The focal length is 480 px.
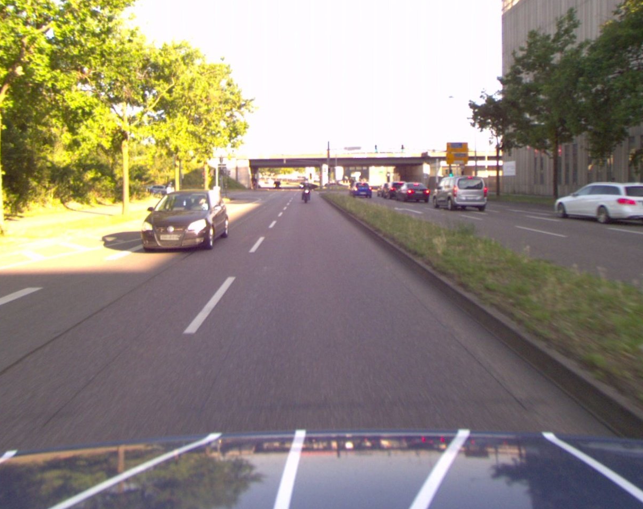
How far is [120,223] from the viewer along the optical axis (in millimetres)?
19147

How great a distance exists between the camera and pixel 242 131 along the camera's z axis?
1515 inches

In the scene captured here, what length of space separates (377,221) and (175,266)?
7565mm

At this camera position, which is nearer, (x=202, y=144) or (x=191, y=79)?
(x=191, y=79)

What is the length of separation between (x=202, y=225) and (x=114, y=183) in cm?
3088

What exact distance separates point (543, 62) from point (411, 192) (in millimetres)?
12074

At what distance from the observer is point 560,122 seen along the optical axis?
96.3ft

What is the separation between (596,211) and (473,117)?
1005 inches

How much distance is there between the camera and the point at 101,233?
16781 mm

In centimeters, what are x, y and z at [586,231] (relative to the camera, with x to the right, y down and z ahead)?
(830, -82, 1564)

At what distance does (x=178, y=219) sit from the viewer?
11.0m

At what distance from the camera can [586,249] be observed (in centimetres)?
1145

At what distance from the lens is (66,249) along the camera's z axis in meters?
13.1

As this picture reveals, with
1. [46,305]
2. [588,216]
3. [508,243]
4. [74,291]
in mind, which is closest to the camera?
[46,305]

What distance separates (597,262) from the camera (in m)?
9.50

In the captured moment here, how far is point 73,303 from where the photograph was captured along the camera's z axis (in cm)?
713

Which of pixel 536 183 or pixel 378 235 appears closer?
pixel 378 235

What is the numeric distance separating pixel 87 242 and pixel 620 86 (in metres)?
22.8

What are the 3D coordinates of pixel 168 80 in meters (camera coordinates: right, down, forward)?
(-7.73, -8.69, 22.91)

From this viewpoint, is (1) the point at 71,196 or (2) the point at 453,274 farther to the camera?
(1) the point at 71,196

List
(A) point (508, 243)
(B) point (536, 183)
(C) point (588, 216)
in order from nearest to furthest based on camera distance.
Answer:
(A) point (508, 243)
(C) point (588, 216)
(B) point (536, 183)

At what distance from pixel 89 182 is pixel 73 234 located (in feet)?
63.9

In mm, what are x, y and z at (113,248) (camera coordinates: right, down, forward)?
(-5746, -215, 13089)
